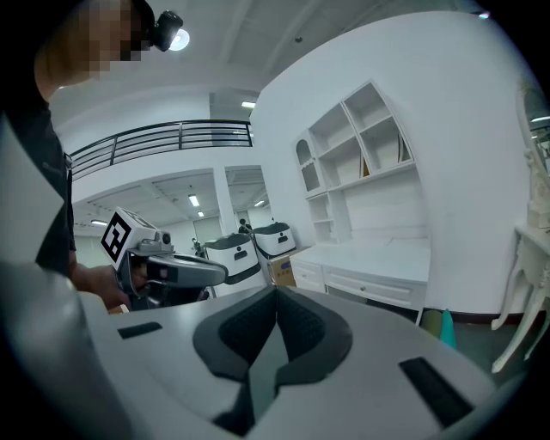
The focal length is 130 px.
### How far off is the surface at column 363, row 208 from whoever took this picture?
106.1 cm

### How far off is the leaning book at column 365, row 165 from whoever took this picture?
82.4 cm

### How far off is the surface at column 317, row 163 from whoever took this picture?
110.6 cm

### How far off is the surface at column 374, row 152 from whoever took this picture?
81.5 cm

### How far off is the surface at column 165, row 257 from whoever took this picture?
14.8 cm

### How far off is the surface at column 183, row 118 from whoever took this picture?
237.5 cm

